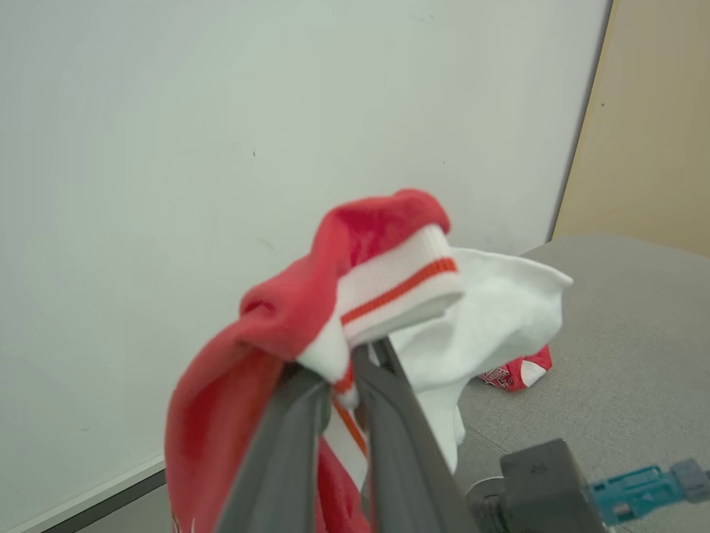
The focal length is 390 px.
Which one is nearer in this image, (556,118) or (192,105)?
(192,105)

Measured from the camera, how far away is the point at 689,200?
127.0 centimetres

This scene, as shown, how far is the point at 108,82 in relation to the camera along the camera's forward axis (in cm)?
48.2

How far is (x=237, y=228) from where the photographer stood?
2.211 feet

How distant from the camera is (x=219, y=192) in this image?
2.071 feet

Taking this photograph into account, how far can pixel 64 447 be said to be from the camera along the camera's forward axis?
0.56m

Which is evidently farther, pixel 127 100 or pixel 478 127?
pixel 478 127

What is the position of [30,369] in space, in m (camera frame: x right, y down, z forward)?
(-0.453, 0.143, 0.504)

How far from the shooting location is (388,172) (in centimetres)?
89.2

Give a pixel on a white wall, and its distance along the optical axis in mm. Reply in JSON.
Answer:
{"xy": [58, 179], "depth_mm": 472}

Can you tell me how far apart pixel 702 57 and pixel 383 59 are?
3.449ft

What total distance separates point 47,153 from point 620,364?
808mm

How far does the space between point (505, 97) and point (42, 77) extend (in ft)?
3.44

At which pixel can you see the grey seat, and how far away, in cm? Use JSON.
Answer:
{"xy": [660, 339], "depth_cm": 61.7}

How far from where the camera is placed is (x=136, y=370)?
2.020 ft

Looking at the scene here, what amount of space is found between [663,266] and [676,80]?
0.73m

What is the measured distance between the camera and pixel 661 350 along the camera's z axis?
59.1 cm

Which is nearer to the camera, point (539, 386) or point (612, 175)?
point (539, 386)

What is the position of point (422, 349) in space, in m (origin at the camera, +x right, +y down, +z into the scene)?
(0.020, 0.025, 0.117)
